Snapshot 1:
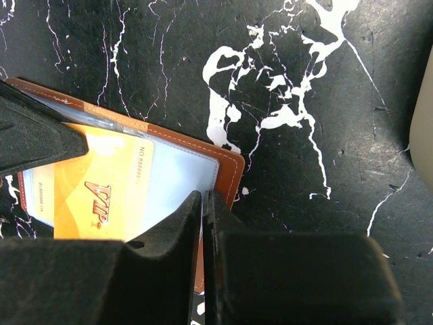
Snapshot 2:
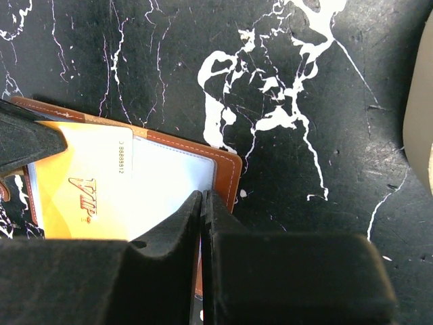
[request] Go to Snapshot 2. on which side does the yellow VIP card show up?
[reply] left
